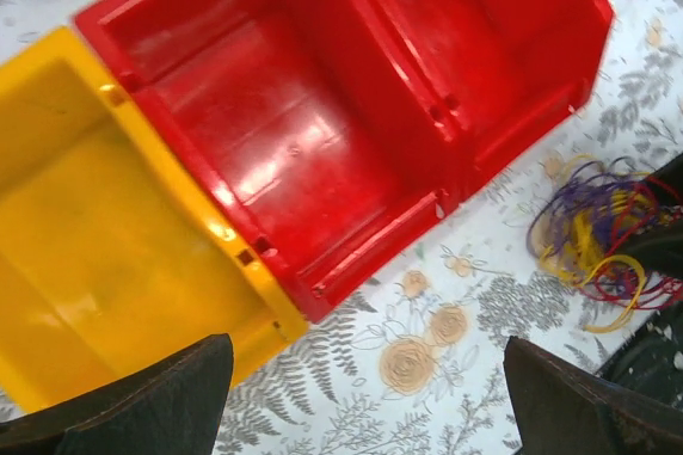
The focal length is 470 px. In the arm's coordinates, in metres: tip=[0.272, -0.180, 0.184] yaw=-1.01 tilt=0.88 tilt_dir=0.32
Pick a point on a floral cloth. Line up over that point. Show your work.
Floral cloth: at (367, 432)
Where the gripper would land: (311, 315)
Error right in the image ≈ 0.045 m
Error up in the image ≈ -0.086 m
Image right, in the arm's axes = (cos(yaw), sin(yaw)) = (cos(-1.01), sin(-1.01)) = (0.532, -0.847)
Image up, in the arm's axes = (-sin(yaw), cos(yaw)) = (0.847, 0.532)
Move = error right * image right + error up * image up = 0.045 * (0.532, -0.847) + (-0.086) * (0.847, 0.532) = (-0.049, -0.084) m
New position = tip + move = (0.272, -0.180) + (-0.049, -0.084) = (0.223, -0.264) m
Distance to move = sqrt((-0.049)^2 + (-0.084)^2) = 0.097 m
Lined up before the move (within 0.02 m)? 0.097 >= 0.02, so no
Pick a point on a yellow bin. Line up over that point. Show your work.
Yellow bin: at (123, 268)
Where the gripper would land: (311, 315)
Error right in the image ≈ -0.106 m
Error up in the image ≈ 0.028 m
Image right, in the arm's axes = (cos(yaw), sin(yaw)) = (cos(-1.01), sin(-1.01)) = (0.532, -0.847)
Image up, in the arm's axes = (-sin(yaw), cos(yaw)) = (0.847, 0.532)
Move = error right * image right + error up * image up = -0.106 * (0.532, -0.847) + 0.028 * (0.847, 0.532) = (-0.033, 0.105) m
New position = tip + move = (0.272, -0.180) + (-0.033, 0.105) = (0.239, -0.075) m
Distance to move = sqrt((-0.033)^2 + 0.105^2) = 0.110 m
Lined up before the move (within 0.02 m)? 0.110 >= 0.02, so no
